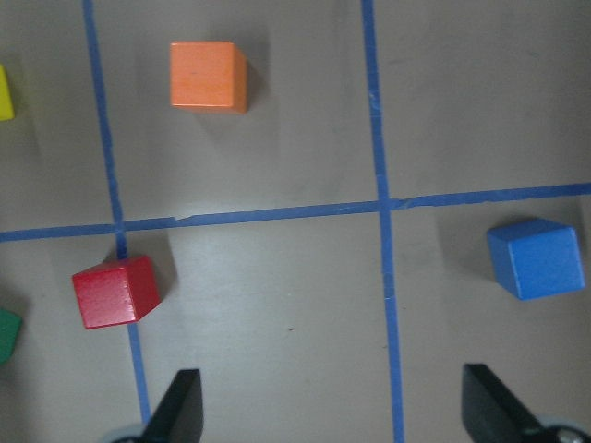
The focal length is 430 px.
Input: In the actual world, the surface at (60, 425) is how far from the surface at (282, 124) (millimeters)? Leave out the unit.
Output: 379
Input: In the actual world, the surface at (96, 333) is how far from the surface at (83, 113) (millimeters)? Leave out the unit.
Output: 212
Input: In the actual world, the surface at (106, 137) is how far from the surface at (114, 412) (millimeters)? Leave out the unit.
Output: 272
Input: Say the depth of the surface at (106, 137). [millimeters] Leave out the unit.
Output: 391
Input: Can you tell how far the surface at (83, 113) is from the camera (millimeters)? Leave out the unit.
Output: 389
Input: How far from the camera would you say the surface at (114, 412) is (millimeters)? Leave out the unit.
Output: 428
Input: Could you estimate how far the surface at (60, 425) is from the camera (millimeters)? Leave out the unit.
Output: 435
